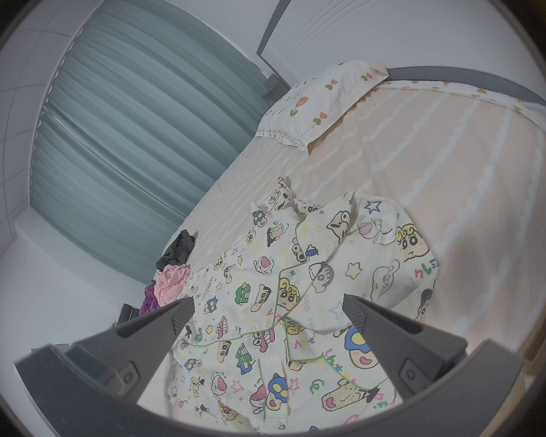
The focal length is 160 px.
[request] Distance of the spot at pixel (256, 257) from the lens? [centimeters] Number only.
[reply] 33
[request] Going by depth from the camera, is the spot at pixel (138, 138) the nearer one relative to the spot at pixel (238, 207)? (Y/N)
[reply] N
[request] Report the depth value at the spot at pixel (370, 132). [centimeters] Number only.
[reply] 29
